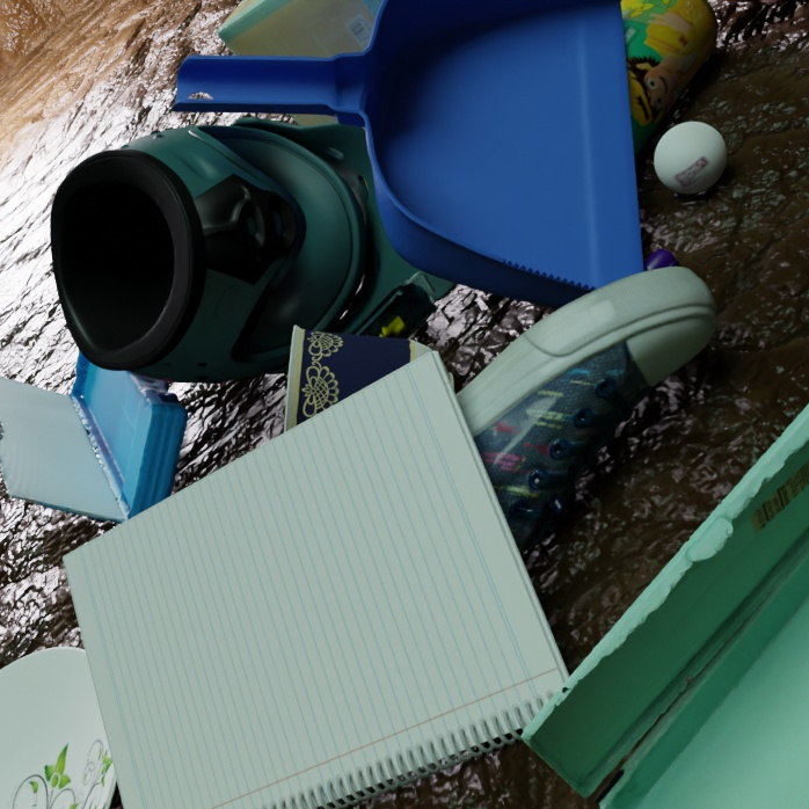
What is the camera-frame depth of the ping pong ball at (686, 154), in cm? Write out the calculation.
Opposite edges: (690, 121), (690, 195)
True size across the view ≈ 4.3 cm
Size in pixels = 195 − 121 = 74 px
Focal length ≈ 1060 px
Distance = focal length × true size ÷ size in pixels = 1060 × 4.3 ÷ 74 = 61.6 cm
